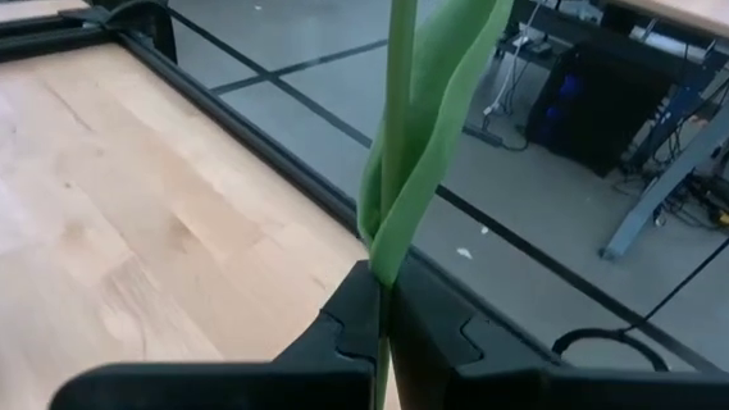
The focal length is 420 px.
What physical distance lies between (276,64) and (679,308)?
2.23 metres

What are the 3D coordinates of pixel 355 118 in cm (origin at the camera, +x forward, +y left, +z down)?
(211.9, 4.8, -44.1)

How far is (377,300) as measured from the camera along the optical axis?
81 mm

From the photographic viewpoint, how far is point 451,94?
0.09m

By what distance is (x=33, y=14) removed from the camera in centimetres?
57.2

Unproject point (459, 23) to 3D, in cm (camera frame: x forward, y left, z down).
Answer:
(9.0, -2.0, -3.9)

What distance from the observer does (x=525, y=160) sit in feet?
7.02

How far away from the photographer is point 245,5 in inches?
114.81

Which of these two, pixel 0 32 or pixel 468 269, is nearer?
pixel 0 32

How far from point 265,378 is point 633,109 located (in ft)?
7.77

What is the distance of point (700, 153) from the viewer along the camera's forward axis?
166.1 cm

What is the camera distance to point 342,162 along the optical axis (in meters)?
1.84

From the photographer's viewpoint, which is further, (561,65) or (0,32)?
(561,65)

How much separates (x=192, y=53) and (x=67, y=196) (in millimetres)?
2244

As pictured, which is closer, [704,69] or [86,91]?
[86,91]

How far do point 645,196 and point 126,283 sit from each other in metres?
2.07

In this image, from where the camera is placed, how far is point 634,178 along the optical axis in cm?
219.9

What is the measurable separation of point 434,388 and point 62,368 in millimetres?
296

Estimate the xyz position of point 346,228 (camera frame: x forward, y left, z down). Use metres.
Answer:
(0.400, 0.018, 0.023)

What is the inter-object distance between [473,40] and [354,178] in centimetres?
168.9

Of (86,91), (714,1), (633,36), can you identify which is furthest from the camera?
(633,36)

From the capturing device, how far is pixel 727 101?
1547 mm

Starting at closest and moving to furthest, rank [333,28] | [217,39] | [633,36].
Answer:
[633,36], [217,39], [333,28]
